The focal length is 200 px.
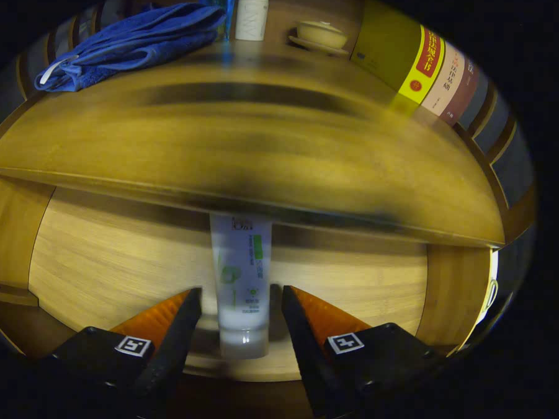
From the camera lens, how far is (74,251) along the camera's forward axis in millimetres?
108

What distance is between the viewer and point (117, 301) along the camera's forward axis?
11.0 centimetres

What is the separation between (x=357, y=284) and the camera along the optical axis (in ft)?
0.55

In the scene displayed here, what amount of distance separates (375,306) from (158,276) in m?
0.20

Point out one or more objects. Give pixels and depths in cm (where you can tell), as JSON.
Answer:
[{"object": "open drawer", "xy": [111, 255], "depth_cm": 12.1}, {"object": "countertop", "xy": [242, 144]}, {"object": "white tube", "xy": [242, 280], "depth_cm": 11.3}, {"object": "folded blue towel", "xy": [136, 41]}, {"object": "saucer", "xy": [319, 46]}, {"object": "white bottle", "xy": [252, 15]}]

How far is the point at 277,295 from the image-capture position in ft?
0.48

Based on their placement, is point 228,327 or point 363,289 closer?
point 228,327

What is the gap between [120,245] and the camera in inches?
4.94

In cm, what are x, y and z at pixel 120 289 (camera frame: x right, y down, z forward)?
(-12.5, 7.6, 11.4)

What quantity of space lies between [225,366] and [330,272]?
5.26 inches

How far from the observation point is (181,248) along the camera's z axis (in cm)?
14.0

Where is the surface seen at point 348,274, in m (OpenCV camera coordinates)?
(0.065, 0.066, 0.169)

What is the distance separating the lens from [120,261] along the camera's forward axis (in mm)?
122

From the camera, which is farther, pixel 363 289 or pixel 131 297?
pixel 363 289

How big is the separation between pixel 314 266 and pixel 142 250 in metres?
0.14

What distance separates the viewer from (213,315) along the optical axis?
0.13 meters
